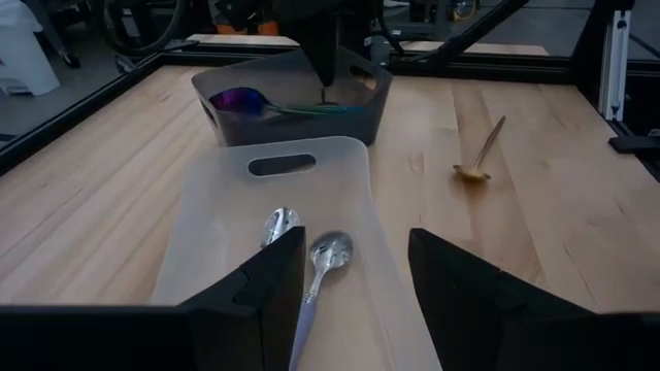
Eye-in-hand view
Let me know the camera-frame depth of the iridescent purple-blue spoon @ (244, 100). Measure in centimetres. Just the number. 39.1
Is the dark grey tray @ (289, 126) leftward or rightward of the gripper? left
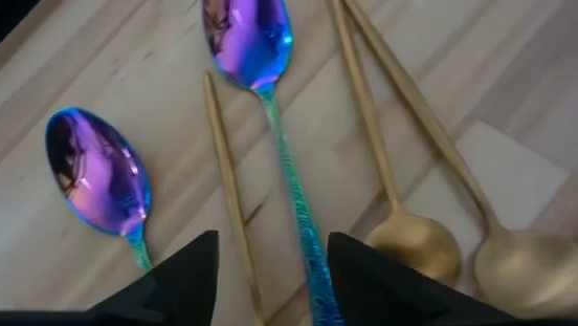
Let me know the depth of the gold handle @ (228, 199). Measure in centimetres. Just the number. 15.5
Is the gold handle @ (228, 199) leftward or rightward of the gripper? left
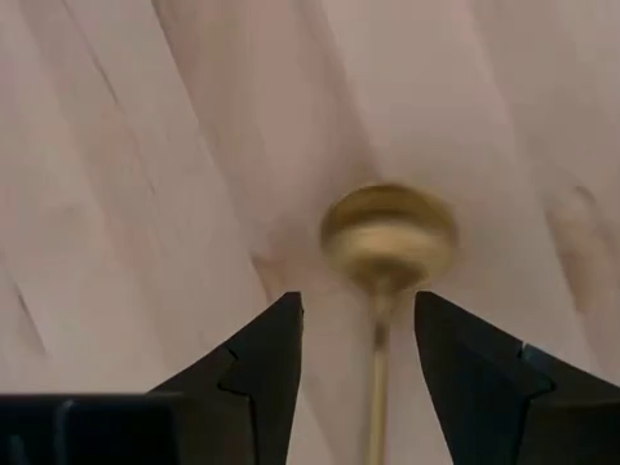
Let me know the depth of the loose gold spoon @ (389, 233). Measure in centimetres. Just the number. 12.7
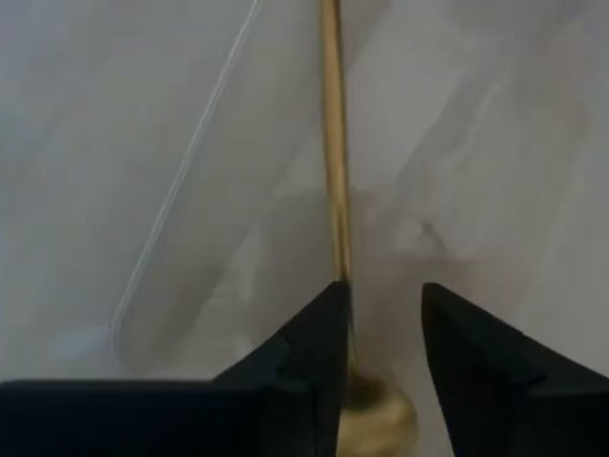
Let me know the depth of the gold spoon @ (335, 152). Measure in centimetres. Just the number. 12.5
